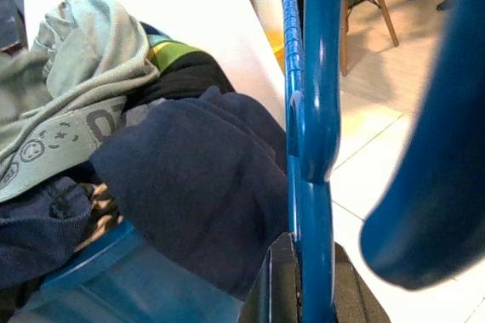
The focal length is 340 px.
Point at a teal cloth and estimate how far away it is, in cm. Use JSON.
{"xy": [86, 59], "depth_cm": 25.6}
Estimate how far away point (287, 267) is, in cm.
8.2
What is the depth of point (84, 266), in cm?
18.8
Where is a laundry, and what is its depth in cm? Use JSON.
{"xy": [202, 187], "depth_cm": 20.7}
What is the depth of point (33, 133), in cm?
19.8
